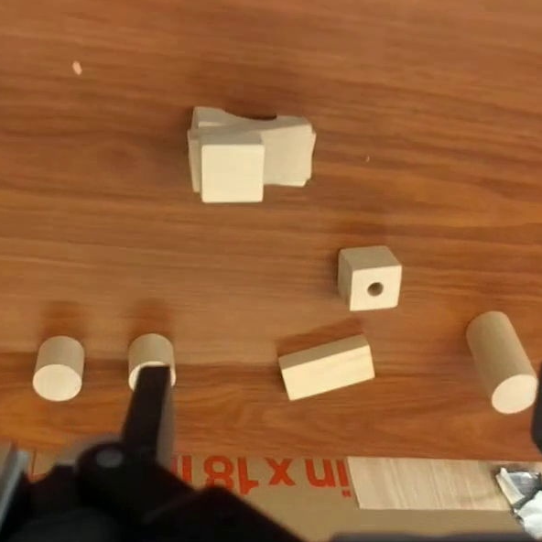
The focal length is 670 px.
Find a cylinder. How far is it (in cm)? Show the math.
Pixel: (497, 350)
Edges: (478, 317), (524, 410)
Apparent size = sqrt((524 - 478)**2 + (410 - 317)**2) = 104 px
Real size ~ 6.8 cm
Distance from the camera = focal length * real size / apparent size = 670 * 6.8 / 104 = 43.8 cm
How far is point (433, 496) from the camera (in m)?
0.530
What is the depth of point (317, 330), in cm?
45.0
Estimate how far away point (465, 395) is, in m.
0.502
